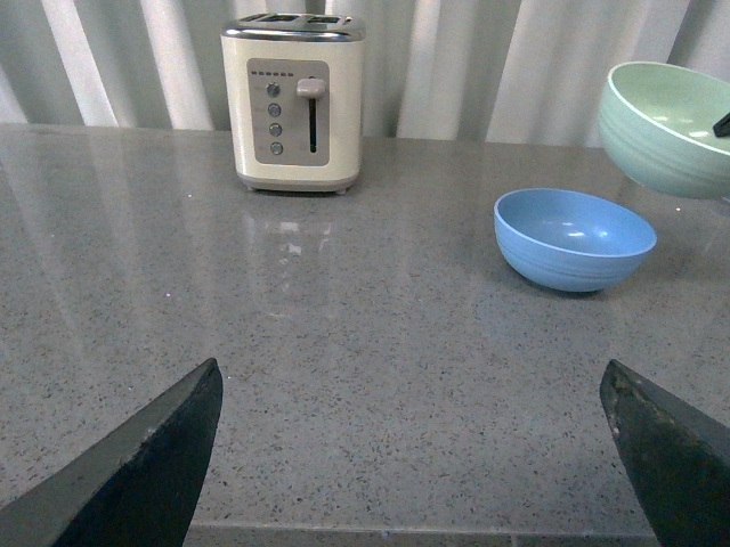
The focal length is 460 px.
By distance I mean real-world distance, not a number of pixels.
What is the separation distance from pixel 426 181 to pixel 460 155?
0.460 ft

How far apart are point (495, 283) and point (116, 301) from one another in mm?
318

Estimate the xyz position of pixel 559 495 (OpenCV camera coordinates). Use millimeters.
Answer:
(102, 113, 236)

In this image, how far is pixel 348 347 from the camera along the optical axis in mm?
327

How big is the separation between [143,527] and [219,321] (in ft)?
0.937

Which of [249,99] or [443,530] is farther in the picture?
[249,99]

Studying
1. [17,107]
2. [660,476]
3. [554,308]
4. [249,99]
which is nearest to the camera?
[660,476]

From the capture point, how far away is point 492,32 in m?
0.716

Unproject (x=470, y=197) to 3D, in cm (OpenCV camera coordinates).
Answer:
(13.3, -10.4, 57.4)

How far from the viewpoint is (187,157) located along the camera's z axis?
0.665 m

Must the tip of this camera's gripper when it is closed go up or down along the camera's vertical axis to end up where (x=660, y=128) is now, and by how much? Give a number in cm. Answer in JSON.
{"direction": "up", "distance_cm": 12.7}

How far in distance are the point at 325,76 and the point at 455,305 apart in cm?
27.0

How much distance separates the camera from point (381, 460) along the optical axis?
0.249 metres

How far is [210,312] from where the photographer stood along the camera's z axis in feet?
1.166

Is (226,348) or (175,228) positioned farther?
(175,228)

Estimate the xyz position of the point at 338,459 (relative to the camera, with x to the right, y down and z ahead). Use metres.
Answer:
(-0.015, 0.099, 0.249)

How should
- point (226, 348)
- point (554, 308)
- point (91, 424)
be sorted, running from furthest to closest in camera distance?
point (554, 308), point (226, 348), point (91, 424)

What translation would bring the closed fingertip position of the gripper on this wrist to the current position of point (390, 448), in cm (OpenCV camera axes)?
(0.6, 7.3, 15.4)

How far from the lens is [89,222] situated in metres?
0.480

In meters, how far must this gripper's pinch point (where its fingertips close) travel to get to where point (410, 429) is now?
0.180

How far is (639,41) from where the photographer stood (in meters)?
0.694

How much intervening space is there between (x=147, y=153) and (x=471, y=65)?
52.7 centimetres

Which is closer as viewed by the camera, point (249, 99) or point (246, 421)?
point (246, 421)

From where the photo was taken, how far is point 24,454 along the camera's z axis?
244 millimetres

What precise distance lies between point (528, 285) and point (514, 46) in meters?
0.486

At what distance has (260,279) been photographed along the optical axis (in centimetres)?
39.7

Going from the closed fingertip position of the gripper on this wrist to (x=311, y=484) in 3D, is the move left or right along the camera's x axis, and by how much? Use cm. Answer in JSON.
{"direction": "left", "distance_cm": 3.6}
